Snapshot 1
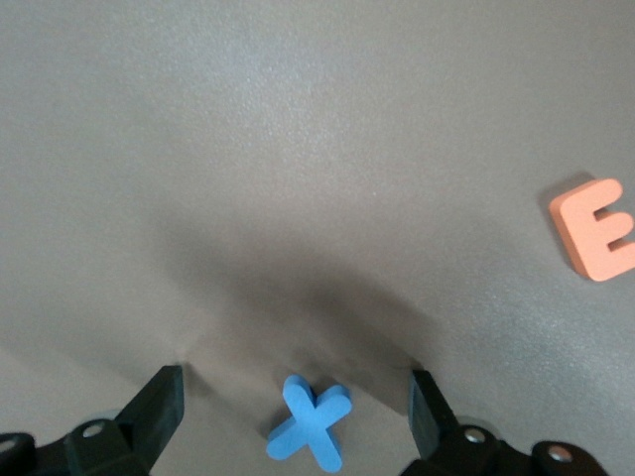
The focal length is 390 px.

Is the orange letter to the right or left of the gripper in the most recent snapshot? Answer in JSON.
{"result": "right"}
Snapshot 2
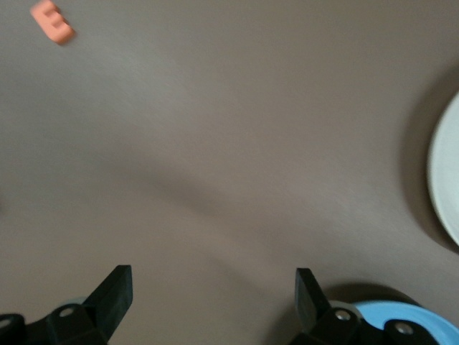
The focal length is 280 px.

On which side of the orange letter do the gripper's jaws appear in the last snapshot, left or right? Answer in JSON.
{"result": "right"}
